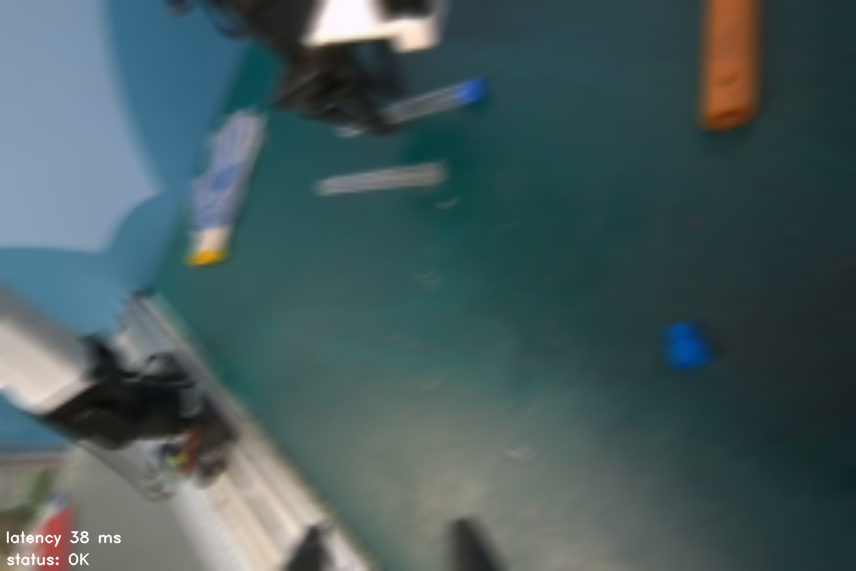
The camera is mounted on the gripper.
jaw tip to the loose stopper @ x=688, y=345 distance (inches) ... 7.9
